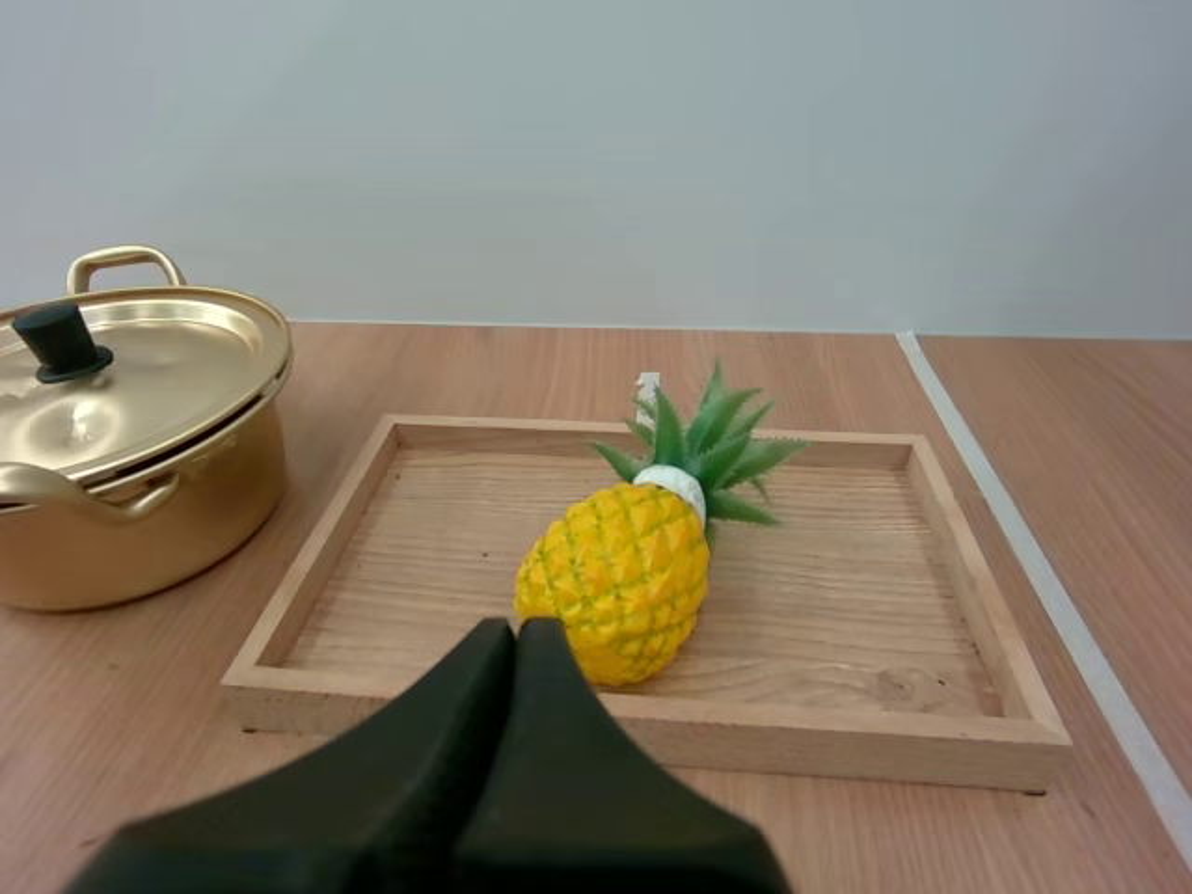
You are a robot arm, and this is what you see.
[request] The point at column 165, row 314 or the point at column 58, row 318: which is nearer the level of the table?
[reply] The point at column 165, row 314.
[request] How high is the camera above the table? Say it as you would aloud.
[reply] Twenty-two centimetres.
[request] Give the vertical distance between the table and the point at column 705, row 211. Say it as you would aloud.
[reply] Eight centimetres.
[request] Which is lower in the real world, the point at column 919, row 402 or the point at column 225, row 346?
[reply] The point at column 919, row 402.
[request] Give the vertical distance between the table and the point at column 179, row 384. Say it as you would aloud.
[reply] Seven centimetres.
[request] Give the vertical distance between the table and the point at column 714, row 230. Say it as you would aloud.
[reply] Seven centimetres.
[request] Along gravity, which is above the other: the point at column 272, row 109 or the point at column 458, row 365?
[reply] The point at column 272, row 109.
